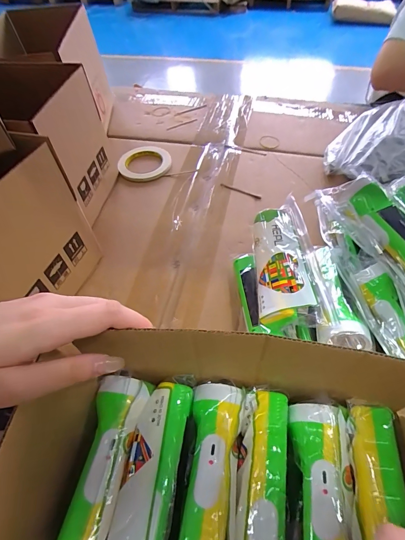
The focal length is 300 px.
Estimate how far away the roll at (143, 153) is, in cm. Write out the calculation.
Edge pixels: (117, 164), (171, 164)
True size ≈ 11.5 cm
Size in pixels = 171 - 117 = 54 px
Distance = focal length × true size / size in pixels = 300 × 11.5 / 54 = 63.9 cm
